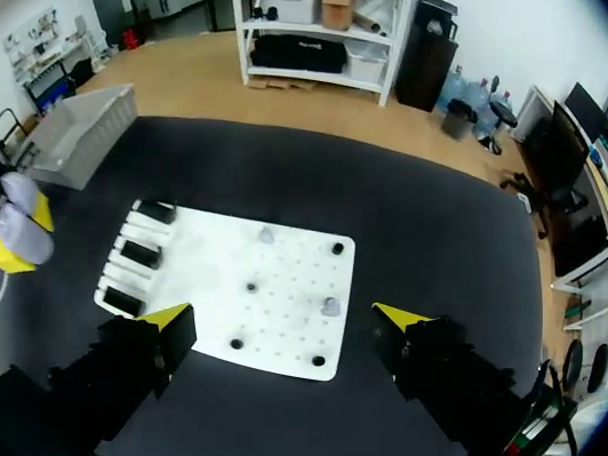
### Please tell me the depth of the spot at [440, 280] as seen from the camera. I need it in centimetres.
26.2 centimetres

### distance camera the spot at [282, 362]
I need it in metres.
0.208 metres

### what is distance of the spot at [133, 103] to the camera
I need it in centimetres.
36.2 centimetres

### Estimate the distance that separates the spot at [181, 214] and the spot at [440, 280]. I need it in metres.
0.335 metres

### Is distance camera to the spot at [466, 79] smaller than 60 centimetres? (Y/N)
N

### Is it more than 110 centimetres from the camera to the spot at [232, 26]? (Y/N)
Y

